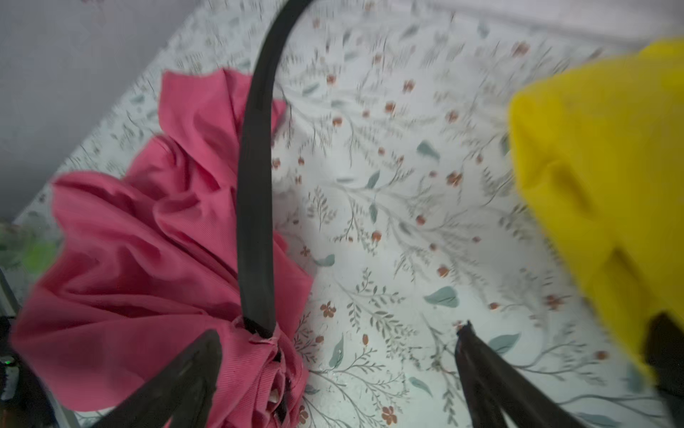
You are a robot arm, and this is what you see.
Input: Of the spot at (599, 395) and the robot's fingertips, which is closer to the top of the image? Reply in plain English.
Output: The robot's fingertips are nearer the top of the image than the spot at (599, 395).
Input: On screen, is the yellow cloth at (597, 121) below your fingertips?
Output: No.
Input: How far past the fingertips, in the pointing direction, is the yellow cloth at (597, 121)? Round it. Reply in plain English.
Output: The axial distance from the jaws to the yellow cloth at (597, 121) is 17 centimetres.
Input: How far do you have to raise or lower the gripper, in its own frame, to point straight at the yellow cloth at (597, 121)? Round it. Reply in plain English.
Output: For the arm to point straight at the yellow cloth at (597, 121), its up/down shift in the end effector's frame is 6 centimetres up.
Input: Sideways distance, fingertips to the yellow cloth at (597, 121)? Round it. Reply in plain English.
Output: The horizontal offset in the image from the tool tip to the yellow cloth at (597, 121) is 23 centimetres right.
